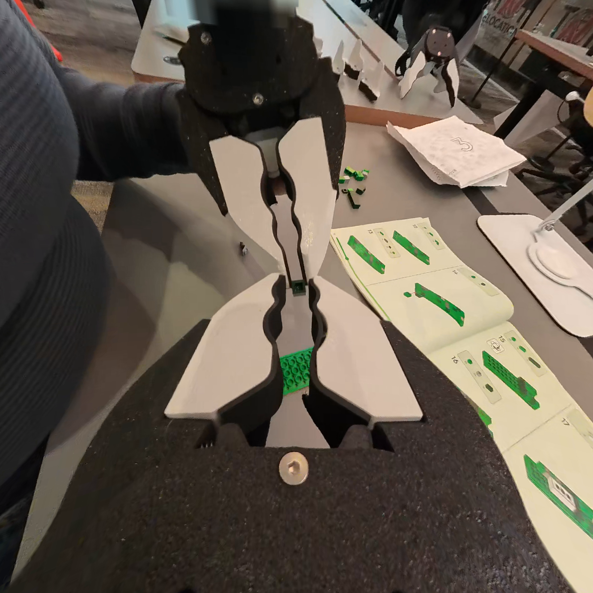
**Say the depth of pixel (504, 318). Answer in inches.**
Approximately 12.0in.

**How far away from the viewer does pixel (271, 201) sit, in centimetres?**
Approximately 18.3cm.

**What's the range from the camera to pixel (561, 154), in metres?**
Approximately 2.501m.

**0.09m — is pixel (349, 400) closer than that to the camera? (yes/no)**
Yes.

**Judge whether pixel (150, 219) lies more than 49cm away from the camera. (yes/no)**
No.

